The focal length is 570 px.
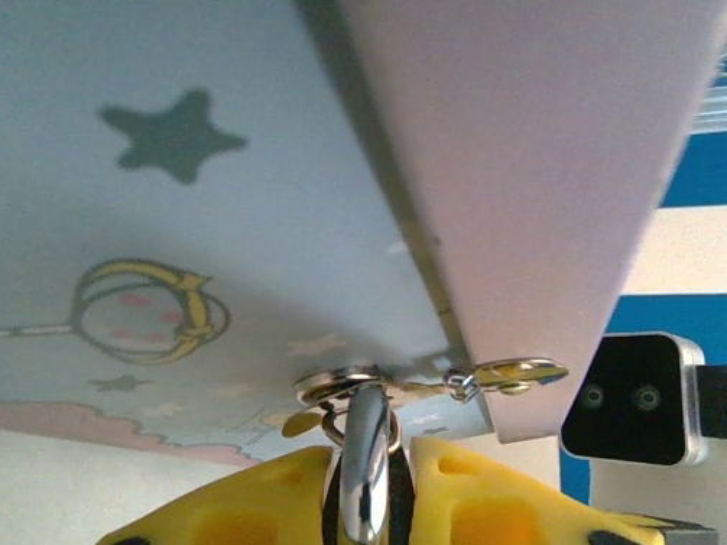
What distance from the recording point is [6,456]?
0.104m

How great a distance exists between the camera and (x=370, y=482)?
0.213 feet

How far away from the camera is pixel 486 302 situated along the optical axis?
0.216 ft

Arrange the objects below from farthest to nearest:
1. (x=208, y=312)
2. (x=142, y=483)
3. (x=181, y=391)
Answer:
(x=142, y=483) > (x=181, y=391) > (x=208, y=312)

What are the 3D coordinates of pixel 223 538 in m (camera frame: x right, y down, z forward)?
(-0.017, 0.033, 0.071)

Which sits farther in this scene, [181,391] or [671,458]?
[671,458]

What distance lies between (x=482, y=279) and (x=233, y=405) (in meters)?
0.056

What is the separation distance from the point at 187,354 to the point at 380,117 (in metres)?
0.048

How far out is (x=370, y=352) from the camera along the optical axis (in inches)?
3.03

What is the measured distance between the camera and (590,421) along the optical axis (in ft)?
0.646

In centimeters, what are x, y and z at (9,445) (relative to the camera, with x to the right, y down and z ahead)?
(-6.6, 3.2, 10.4)

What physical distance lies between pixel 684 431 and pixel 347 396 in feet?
0.474

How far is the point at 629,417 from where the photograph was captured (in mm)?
189

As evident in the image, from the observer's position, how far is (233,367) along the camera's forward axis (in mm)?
79

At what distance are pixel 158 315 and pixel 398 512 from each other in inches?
1.52

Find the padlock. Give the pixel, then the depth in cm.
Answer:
[364,430], 7.0 cm

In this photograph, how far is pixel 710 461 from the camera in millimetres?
179

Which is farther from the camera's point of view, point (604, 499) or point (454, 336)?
point (604, 499)
